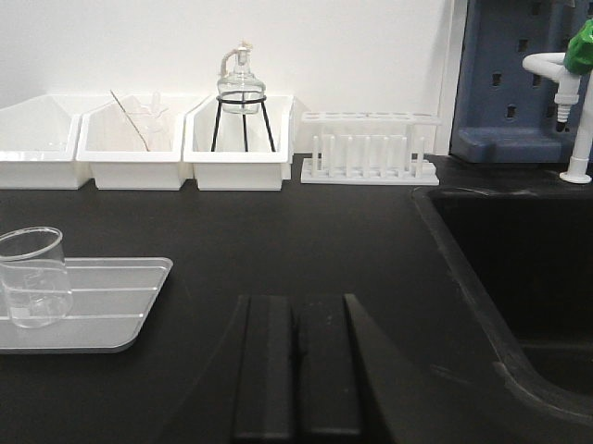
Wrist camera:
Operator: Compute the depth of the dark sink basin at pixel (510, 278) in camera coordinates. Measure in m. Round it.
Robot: 0.71 metres.
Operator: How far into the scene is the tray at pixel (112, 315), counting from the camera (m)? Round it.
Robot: About 0.41 metres.
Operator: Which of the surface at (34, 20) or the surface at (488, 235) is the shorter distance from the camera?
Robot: The closer one is the surface at (488, 235).
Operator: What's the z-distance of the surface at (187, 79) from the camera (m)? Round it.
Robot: About 0.85 metres.
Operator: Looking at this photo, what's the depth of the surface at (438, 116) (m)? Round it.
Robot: Estimated at 0.85 metres.
